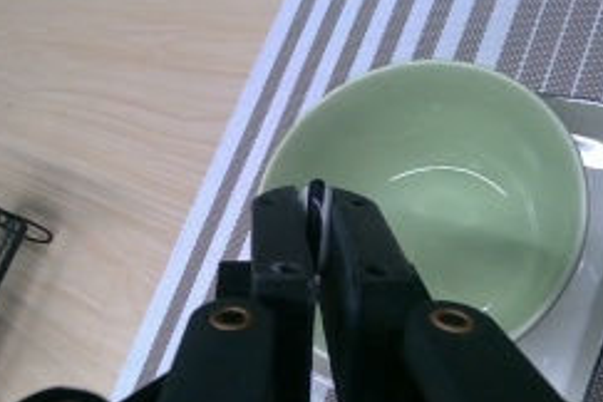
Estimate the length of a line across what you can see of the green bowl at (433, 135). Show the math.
True span ≈ 11.2 cm
Opposite edges: (327, 96), (579, 255)
Span in pixels = √((579 - 327)² + (255 - 96)²) = 298 px
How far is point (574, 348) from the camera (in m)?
0.207
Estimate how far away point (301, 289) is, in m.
0.079
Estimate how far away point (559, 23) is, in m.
0.260
